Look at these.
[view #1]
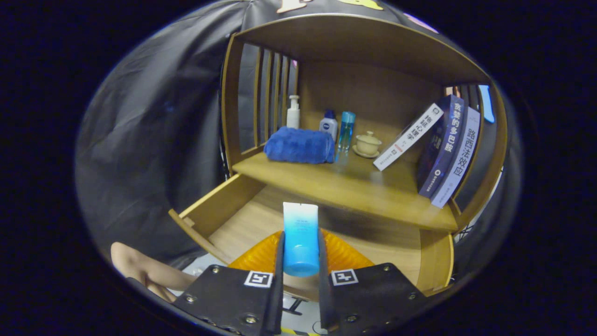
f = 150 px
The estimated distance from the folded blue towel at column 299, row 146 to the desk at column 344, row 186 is 14.1 centimetres.
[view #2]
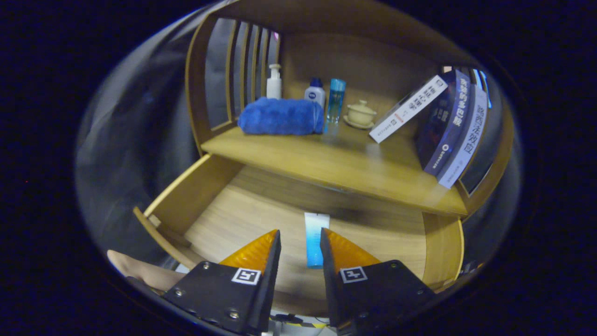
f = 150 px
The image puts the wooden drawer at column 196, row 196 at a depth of 22.9 centimetres.
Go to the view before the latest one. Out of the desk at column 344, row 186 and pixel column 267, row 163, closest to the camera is the desk at column 344, row 186.
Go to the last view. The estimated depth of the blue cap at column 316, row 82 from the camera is 34.7 centimetres.
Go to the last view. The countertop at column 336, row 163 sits 22.6 centimetres from the camera.
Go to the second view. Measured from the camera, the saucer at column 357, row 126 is 34.8 centimetres away.
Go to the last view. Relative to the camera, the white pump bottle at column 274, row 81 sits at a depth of 34.1 centimetres.
